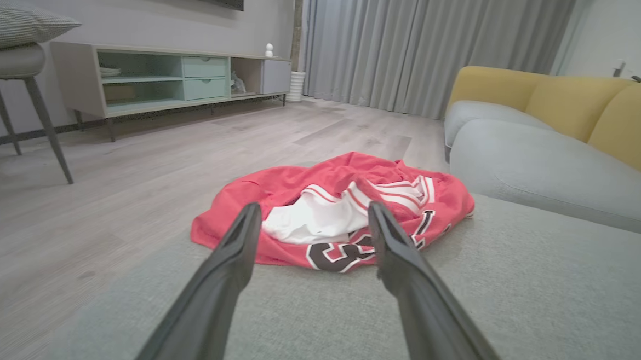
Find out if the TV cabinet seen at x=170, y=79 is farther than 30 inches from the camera Yes.
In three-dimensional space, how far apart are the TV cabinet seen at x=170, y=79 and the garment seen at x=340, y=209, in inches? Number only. 75.3
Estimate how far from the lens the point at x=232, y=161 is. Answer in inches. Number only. 56.5
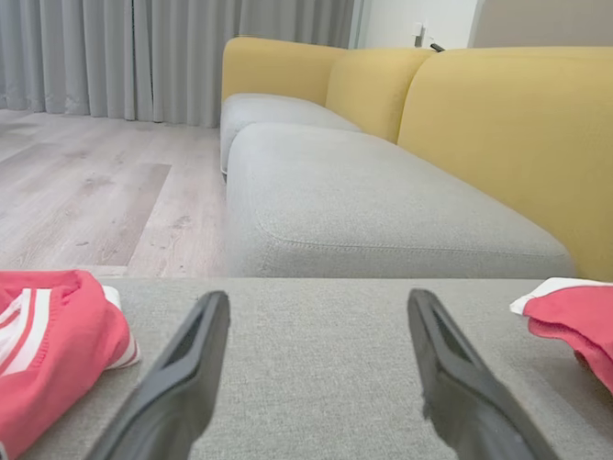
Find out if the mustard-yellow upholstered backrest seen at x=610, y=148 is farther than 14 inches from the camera Yes.
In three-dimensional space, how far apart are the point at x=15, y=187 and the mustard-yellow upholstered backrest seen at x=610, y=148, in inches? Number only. 74.7
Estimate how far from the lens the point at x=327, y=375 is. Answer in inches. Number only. 10.9
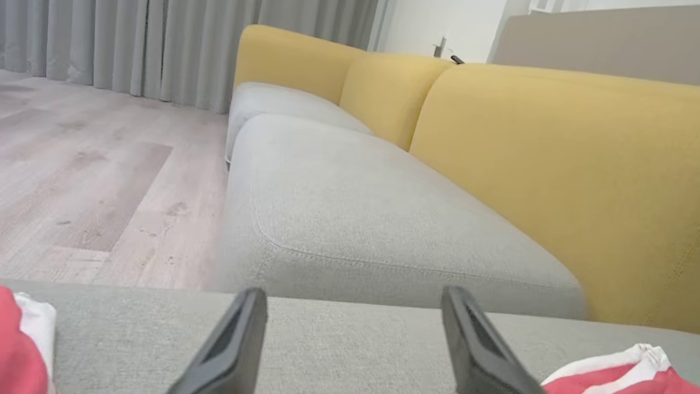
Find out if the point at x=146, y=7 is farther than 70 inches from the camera Yes.
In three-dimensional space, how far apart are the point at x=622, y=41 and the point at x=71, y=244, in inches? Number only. 60.3
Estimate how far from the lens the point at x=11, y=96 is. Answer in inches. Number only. 93.6
